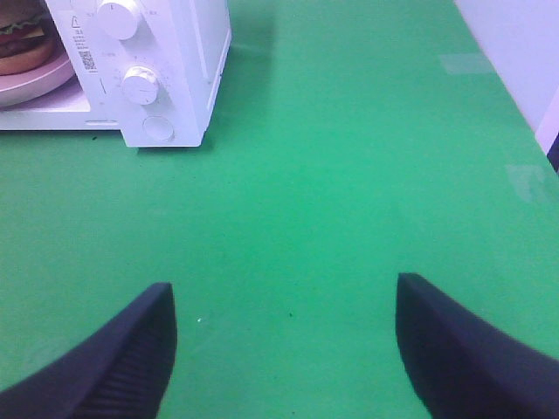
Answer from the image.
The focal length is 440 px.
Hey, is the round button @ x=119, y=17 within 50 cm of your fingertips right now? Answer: Yes
